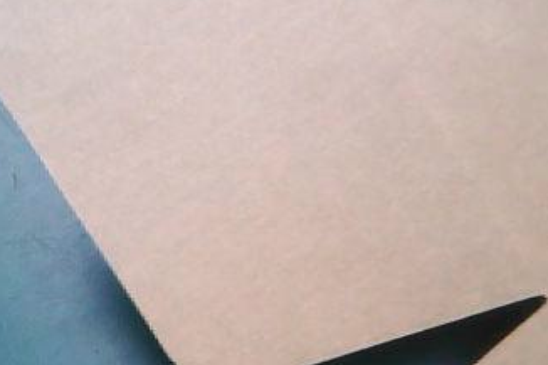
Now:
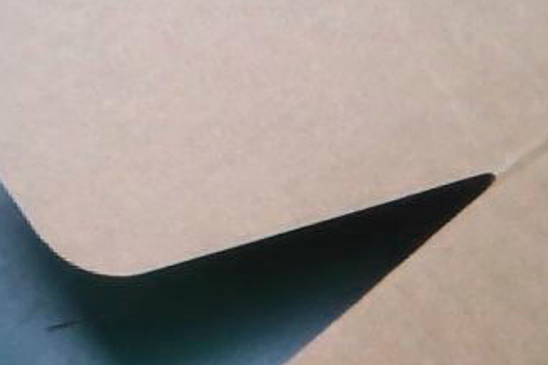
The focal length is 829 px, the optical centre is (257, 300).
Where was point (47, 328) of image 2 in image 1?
out of view
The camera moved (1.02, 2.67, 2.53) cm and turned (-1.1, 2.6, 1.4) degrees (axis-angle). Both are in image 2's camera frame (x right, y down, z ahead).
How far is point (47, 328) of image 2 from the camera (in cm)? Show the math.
Match in image 1: out of view, so can't triangulate
Estimated depth: about 23.3 cm
